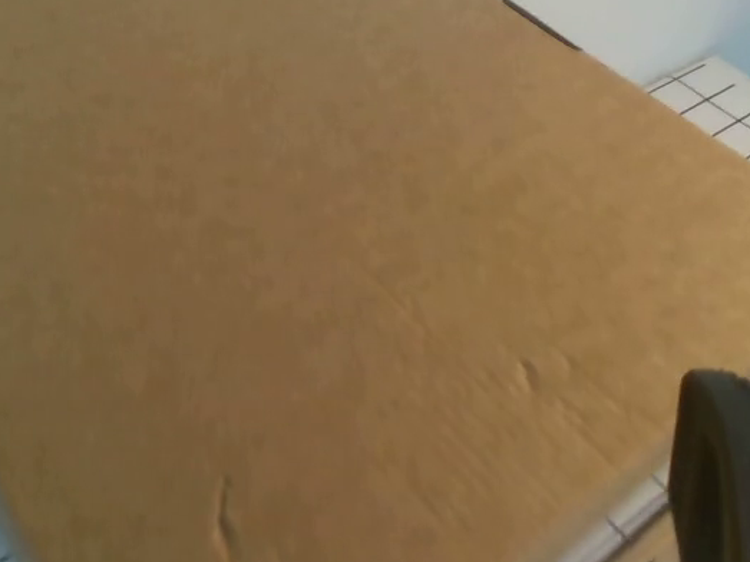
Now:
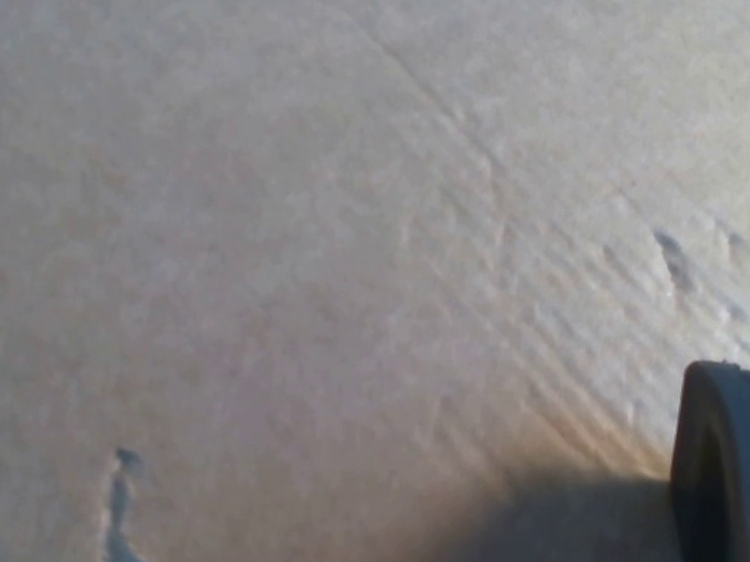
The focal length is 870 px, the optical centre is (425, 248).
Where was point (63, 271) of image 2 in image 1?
[203, 395]
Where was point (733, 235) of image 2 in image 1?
[572, 361]
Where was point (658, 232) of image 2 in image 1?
[524, 361]
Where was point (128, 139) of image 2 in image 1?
[234, 333]
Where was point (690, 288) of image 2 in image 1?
[540, 392]
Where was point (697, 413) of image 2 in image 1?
on the gripper
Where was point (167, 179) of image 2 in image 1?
[252, 351]
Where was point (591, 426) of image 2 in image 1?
[467, 465]
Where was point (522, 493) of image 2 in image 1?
[424, 496]
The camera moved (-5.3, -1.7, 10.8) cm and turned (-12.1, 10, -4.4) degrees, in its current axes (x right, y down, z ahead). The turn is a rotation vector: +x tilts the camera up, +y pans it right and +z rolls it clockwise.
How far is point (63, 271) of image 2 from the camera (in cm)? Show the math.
Same point in image 1: (203, 395)
Lens distortion: small
Without the rotation = (203, 395) rotated by (12.1, -10, 4.4) degrees = (31, 189)
Parallax in y = 189 - 271 = -82 px
Pixels from centre = 189 - 248 = -59 px
Depth = (focal length * move down - pixels from centre * move ahead) / parallax = (870 * (-1.7) - (-59) * 10.8) / (-82) = (-1479 - (-637.2)) / (-82) = -841.8 / (-82) = 10.3 cm
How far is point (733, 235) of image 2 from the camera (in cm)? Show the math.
Same point in image 1: (572, 361)
Lens distortion: small
Without the rotation = (572, 361) rotated by (12.1, -10, 4.4) degrees = (416, 181)
Parallax in x = 416 - 733 = -317 px
Pixels from centre = 416 - 425 = -9 px
Depth = (focal length * move right - pixels from centre * move ahead) / parallax = (870 * (-5.3) - (-9) * 10.8) / (-317) = (-4611 - (-97.2)) / (-317) = -4513.8 / (-317) = 14.2 cm
